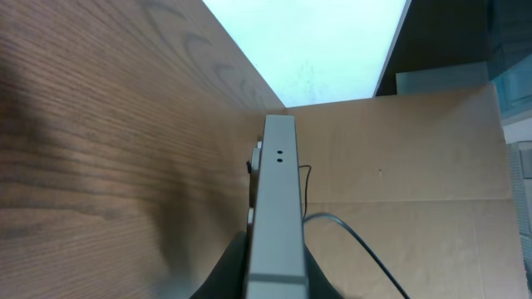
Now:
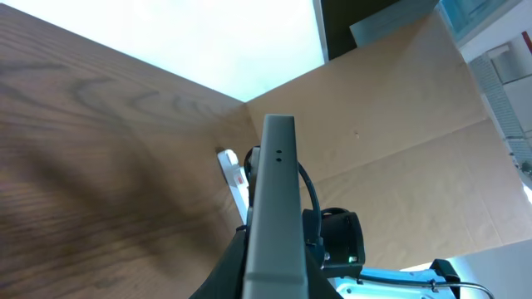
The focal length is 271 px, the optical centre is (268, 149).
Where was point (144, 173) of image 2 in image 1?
[208, 131]
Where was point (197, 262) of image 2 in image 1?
[221, 227]
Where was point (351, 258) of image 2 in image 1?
moved
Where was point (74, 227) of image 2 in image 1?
[157, 151]
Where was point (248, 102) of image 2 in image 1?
[289, 108]
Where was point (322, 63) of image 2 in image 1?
[370, 96]
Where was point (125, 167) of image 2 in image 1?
[198, 119]
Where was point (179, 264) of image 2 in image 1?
[210, 221]
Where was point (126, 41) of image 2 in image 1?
[228, 16]
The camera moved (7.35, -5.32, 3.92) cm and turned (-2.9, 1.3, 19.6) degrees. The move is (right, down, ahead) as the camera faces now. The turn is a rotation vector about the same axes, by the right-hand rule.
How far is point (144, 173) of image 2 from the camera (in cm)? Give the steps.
Match in image 1: (208, 131)
Lens distortion: small
Corrected for the turn = (208, 131) rotated by (2.9, -1.3, -19.6) degrees = (197, 140)
Disparity in x = 197 - 144 = 53 px
Pixels from centre = 197 - 268 = -71 px
Depth = (focal length · move right - pixels from centre · move ahead) / disparity = (271 · 7.35 - (-71) · 3.92) / 53 = (1991.85 - (-278.32)) / 53 = 2270.17 / 53 = 42.8 cm
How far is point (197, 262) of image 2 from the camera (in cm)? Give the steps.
Match in image 1: (221, 227)
Lens distortion: small
Corrected for the turn = (221, 227) rotated by (2.9, -1.3, -19.6) degrees = (242, 225)
Disparity in x = 242 - 197 = 45 px
Pixels from centre = 242 - 268 = -26 px
Depth = (focal length · move right - pixels from centre · move ahead) / disparity = (271 · 7.35 - (-26) · 3.92) / 45 = (1991.85 - (-101.92)) / 45 = 2093.77 / 45 = 46.5 cm
